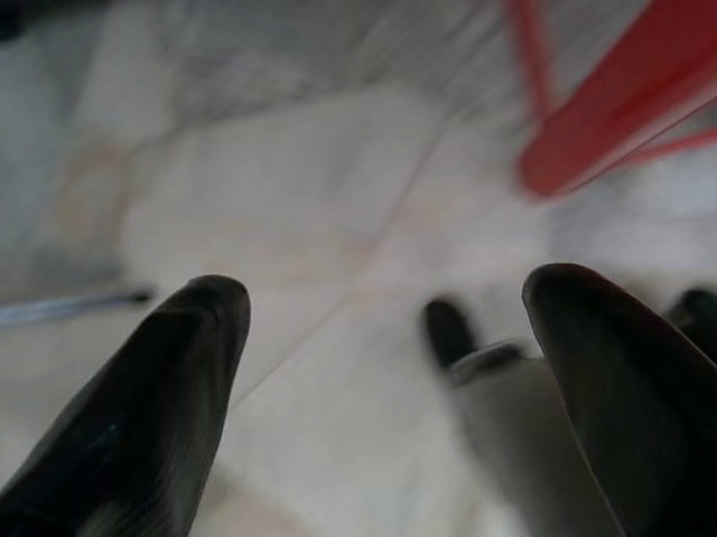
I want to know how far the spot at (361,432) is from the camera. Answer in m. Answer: 0.647 metres
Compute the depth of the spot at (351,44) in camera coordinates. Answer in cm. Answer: 64.6 centimetres
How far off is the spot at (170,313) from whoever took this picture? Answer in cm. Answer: 7.6 centimetres
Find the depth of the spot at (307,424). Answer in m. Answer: 0.654 metres
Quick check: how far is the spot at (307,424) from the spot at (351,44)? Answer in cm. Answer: 54.5 centimetres
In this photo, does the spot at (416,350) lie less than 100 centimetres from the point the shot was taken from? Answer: yes
